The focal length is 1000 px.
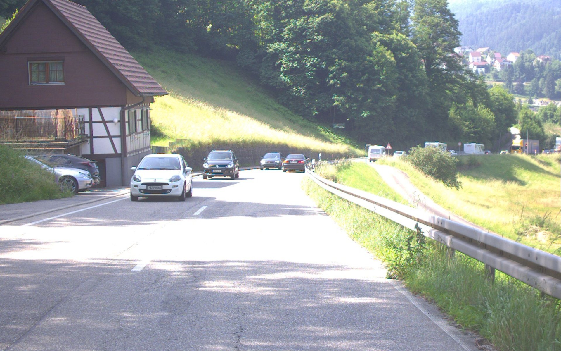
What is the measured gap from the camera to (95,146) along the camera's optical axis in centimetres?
4354

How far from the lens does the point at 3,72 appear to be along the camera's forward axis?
43.3 metres

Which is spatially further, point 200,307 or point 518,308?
point 200,307

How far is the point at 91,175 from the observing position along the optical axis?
116 ft

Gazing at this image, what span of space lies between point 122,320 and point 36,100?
3556cm

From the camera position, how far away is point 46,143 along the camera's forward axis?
130ft

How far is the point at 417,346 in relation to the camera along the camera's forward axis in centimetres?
812

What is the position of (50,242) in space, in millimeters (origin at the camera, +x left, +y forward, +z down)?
(3895, 17094, 1190)

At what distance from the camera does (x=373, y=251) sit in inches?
625

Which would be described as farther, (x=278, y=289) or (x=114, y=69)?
(x=114, y=69)

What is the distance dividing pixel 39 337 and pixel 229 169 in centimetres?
4805

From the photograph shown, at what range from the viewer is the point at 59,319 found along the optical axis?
9.29 m

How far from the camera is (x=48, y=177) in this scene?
103 ft

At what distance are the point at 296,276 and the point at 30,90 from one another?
32.9m

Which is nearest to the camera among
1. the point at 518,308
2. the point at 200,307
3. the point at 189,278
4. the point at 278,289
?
the point at 518,308

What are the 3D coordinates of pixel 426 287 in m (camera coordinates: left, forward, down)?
(-1.64, 11.11, 1.28)

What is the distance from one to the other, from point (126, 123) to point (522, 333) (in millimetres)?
37145

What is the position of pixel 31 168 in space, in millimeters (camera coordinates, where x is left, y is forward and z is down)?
(7658, 31078, -98)

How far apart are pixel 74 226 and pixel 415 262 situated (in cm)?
999

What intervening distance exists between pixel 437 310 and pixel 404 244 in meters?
4.92

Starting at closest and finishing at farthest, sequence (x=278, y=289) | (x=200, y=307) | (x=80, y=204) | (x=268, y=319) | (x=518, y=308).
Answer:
(x=518, y=308) → (x=268, y=319) → (x=200, y=307) → (x=278, y=289) → (x=80, y=204)

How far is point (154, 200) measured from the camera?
30717mm

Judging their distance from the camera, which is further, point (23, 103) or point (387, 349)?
point (23, 103)
